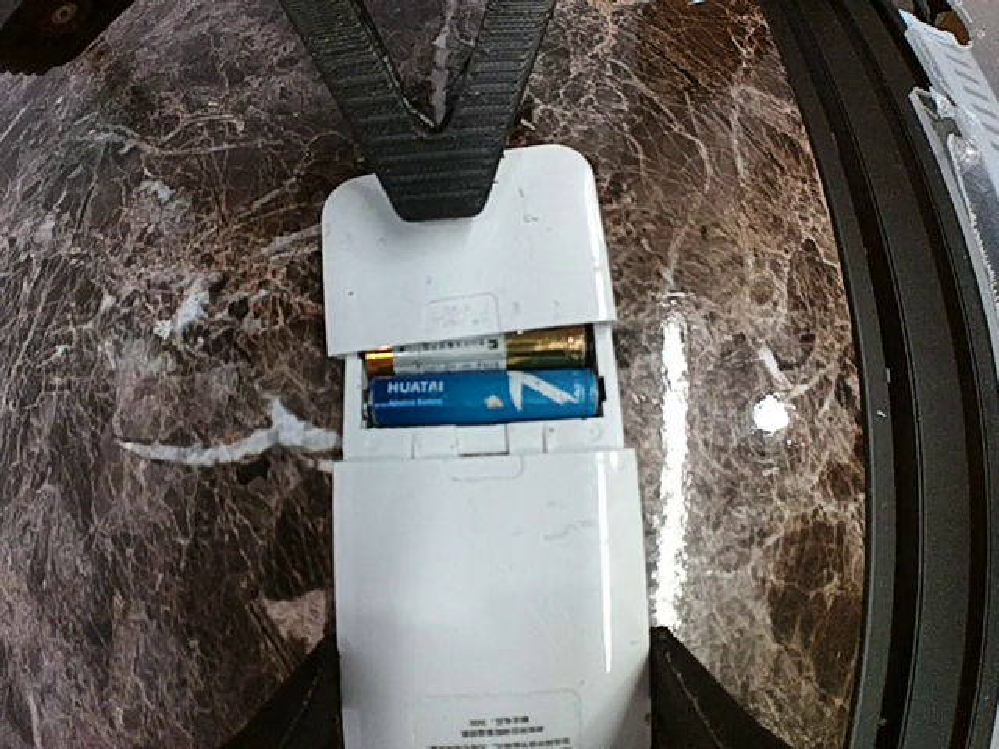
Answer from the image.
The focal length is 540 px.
What's the biggest dimension of the battery at (459,398)?

1.6 inches end to end.

What depth would a depth sensor at the camera report for the battery at (459,398)?

The depth is 3.8 inches.

Depth estimate for the white cover plate at (522,266), please.

About 3.7 inches from the camera.

